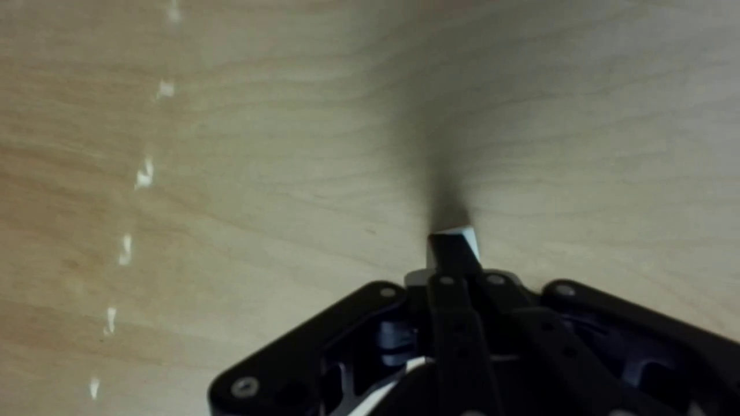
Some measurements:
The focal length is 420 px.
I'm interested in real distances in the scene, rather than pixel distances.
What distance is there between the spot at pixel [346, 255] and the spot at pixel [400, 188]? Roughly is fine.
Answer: The spot at pixel [346, 255] and the spot at pixel [400, 188] sit about 4 centimeters from each other.
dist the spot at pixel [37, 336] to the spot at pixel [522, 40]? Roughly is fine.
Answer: Between the spot at pixel [37, 336] and the spot at pixel [522, 40], the distance is 24 centimeters.
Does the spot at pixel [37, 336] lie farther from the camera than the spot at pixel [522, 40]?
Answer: Yes
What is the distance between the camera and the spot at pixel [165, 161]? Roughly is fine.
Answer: Measured from the camera, the spot at pixel [165, 161] is 17 centimeters away.
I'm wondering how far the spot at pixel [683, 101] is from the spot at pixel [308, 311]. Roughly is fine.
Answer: The vector from the spot at pixel [308, 311] to the spot at pixel [683, 101] has a length of 17 centimeters.
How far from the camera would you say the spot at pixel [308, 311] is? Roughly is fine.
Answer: The spot at pixel [308, 311] appears at a camera distance of 19 centimeters.
